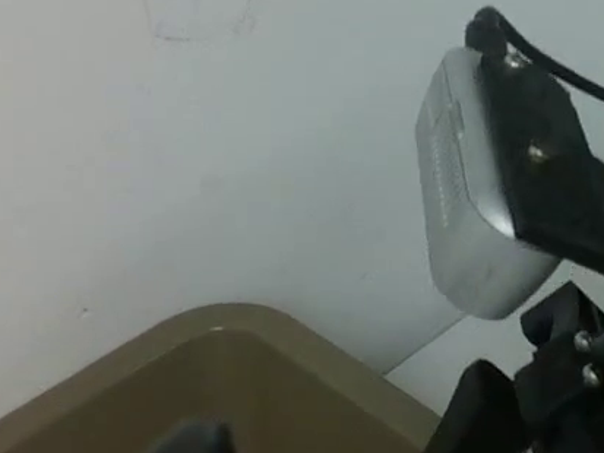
In this image, the depth of the spot at pixel (601, 12) is roughly 574mm.
In camera coordinates, the spot at pixel (47, 238) has a depth of 444mm.
The spot at pixel (312, 415) is at a depth of 479mm.
The depth of the spot at pixel (127, 417) is 467mm.
The distance between the lens and the spot at pixel (125, 62) is 431mm.
